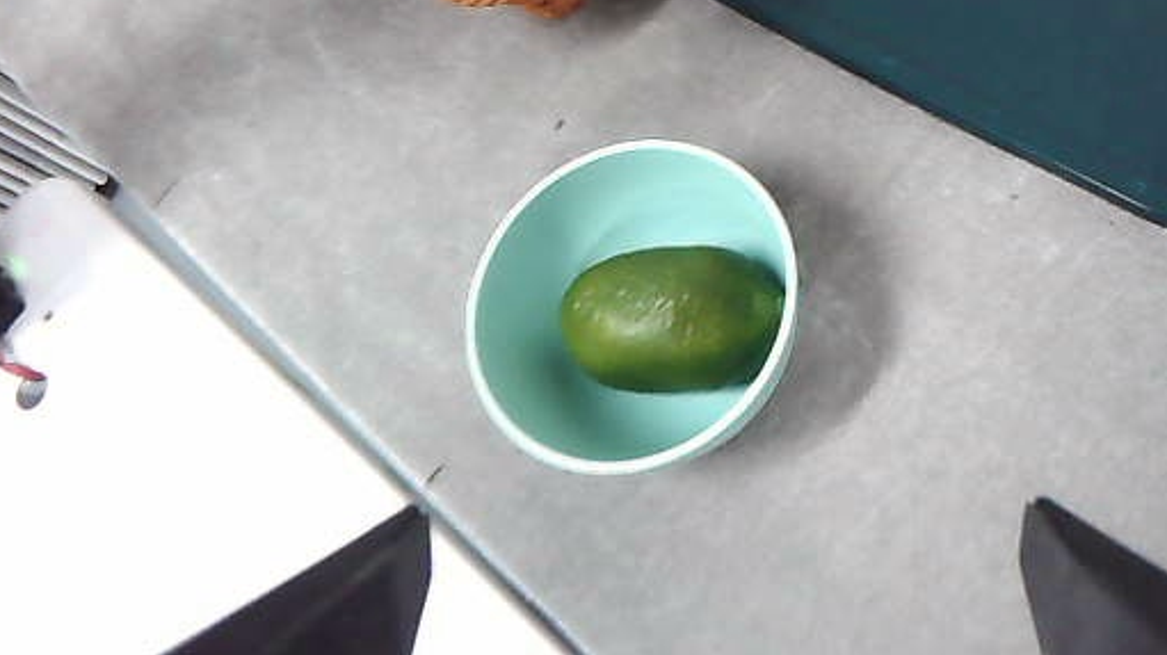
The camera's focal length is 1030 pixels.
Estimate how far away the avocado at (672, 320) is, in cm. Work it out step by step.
Actual size: about 5.2 cm
Opposite edges: (672, 247), (672, 393)
Size in the image = 393 - 247 = 146 px
Depth = focal length * actual size / size in the image = 1030 * 5.2 / 146 = 36.7 cm
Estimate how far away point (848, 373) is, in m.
0.38
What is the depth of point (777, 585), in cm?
35.8
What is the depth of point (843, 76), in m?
0.42
